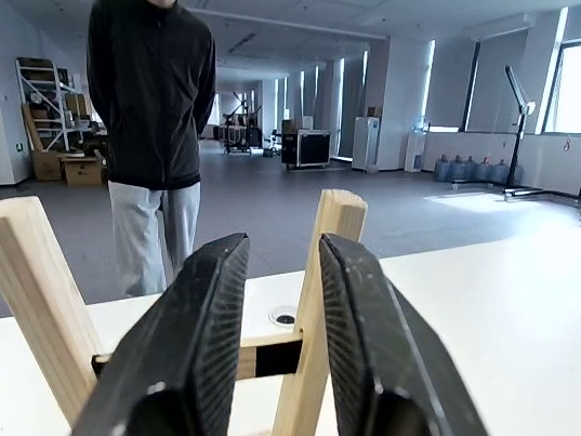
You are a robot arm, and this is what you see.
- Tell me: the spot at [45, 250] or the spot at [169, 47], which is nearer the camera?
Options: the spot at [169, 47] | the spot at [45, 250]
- the spot at [45, 250]
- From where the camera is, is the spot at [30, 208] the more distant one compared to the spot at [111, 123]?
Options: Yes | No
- No
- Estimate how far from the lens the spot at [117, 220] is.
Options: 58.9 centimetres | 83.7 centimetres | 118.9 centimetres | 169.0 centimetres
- 118.9 centimetres
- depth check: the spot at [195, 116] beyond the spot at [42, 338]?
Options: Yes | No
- Yes
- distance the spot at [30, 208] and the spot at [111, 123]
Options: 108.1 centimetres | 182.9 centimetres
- 108.1 centimetres
